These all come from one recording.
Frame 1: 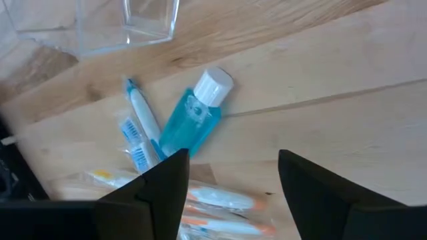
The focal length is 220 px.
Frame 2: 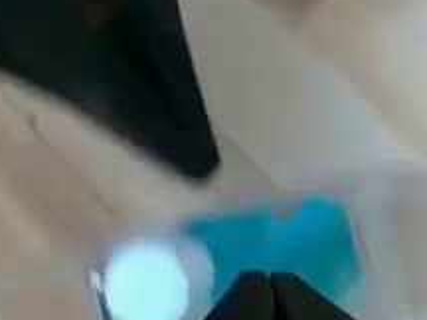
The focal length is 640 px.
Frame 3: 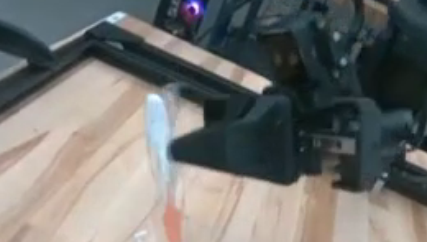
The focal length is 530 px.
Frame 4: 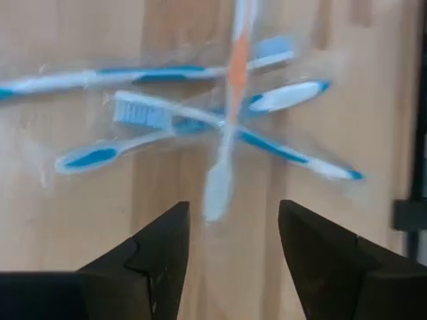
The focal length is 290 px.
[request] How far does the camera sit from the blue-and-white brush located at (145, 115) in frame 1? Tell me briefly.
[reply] Estimated at 20.9 centimetres.
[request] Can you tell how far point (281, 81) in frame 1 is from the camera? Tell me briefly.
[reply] Estimated at 14.8 centimetres.
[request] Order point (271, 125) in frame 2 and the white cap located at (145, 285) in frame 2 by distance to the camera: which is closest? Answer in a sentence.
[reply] The closer one is the white cap located at (145, 285) in frame 2.
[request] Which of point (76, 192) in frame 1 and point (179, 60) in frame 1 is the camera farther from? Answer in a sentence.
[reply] It would be point (76, 192) in frame 1.
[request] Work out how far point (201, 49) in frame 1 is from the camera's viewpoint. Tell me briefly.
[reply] About 16.5 centimetres.
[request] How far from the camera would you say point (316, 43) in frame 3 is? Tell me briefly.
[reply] 36.8 centimetres, roughly.
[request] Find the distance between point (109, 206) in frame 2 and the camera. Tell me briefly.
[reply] About 26.1 centimetres from the camera.
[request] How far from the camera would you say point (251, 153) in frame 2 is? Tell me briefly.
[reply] Maybe 24.3 centimetres.
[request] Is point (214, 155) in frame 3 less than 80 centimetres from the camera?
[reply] Yes
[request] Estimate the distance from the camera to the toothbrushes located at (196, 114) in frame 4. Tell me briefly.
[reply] 16.7 centimetres from the camera.
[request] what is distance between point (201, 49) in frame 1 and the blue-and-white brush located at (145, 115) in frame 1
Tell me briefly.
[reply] Looks like 8.7 centimetres.
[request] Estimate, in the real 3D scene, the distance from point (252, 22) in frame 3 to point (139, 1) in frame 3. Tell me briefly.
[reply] Looks like 82.1 centimetres.
